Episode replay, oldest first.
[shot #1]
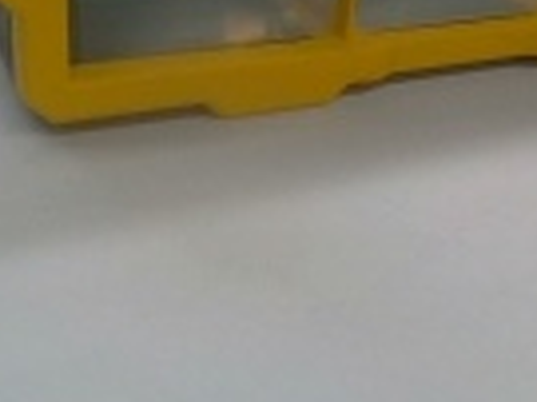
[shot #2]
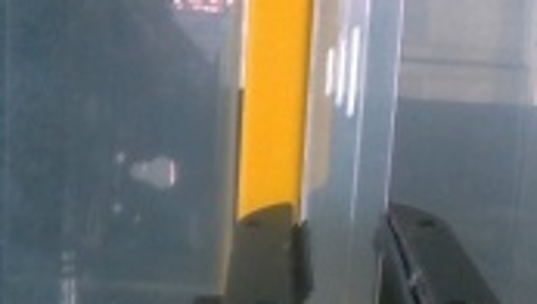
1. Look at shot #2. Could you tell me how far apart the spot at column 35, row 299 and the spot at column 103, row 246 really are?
0.7 inches
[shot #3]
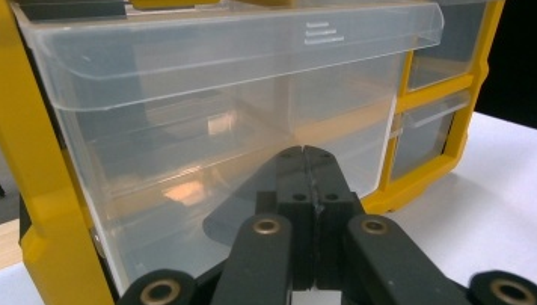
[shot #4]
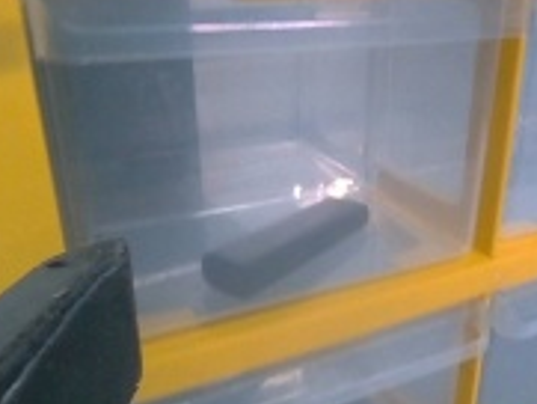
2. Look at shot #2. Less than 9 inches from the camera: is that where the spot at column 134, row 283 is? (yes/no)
yes
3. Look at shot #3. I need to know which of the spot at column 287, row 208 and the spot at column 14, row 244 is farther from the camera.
the spot at column 14, row 244
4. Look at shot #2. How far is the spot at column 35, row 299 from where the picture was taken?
5.4 inches
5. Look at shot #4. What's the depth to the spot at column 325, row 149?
6.2 inches
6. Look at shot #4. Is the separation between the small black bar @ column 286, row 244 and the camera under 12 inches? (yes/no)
yes
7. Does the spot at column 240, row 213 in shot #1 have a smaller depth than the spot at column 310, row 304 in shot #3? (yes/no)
no
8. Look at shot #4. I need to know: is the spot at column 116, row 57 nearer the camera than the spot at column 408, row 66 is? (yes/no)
yes
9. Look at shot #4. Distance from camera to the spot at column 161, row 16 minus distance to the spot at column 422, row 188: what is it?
-2.0 inches
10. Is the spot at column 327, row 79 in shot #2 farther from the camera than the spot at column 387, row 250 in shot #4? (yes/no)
no
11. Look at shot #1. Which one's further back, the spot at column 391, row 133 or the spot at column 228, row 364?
the spot at column 391, row 133
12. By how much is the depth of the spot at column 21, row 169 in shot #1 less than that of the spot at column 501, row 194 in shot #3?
2.1 inches
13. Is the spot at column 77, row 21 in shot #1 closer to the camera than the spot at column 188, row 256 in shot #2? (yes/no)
no
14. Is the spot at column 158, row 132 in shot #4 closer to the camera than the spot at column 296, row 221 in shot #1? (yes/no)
yes
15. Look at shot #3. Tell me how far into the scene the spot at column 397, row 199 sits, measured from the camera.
12.5 inches
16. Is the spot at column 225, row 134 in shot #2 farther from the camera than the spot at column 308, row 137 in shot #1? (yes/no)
no
